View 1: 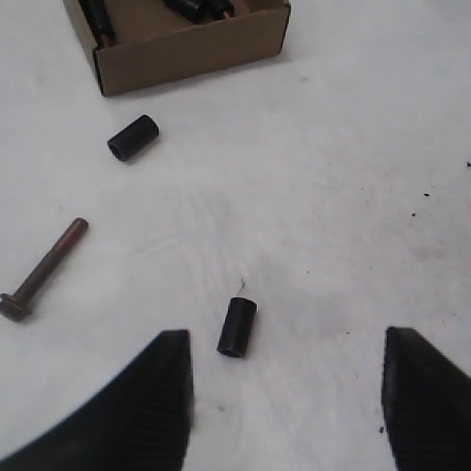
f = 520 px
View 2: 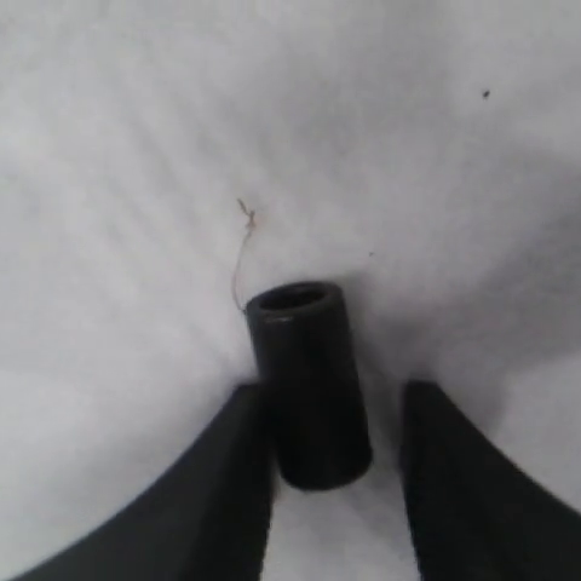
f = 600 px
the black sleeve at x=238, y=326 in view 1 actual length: 36 mm
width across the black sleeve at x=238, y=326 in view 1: 18 mm
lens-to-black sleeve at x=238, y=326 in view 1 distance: 317 mm
